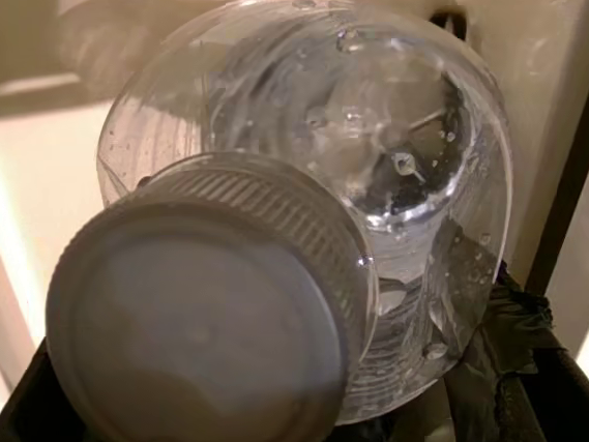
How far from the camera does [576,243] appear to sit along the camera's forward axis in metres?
0.169

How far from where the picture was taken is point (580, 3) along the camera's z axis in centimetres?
15.2

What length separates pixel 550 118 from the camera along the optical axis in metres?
0.167

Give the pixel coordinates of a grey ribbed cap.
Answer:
(288, 248)

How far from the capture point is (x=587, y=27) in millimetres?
151
